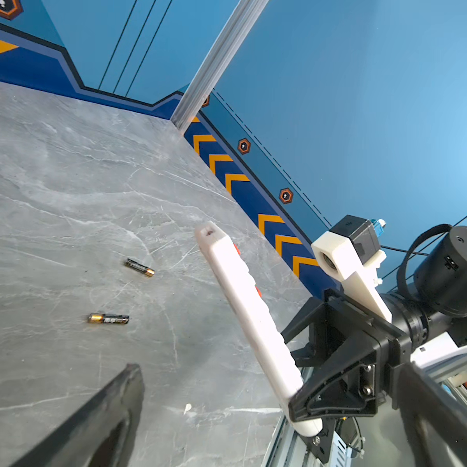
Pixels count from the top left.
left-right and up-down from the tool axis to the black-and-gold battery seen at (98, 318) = Left 0.206m; down 0.144m.
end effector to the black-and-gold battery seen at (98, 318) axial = 0.178m.
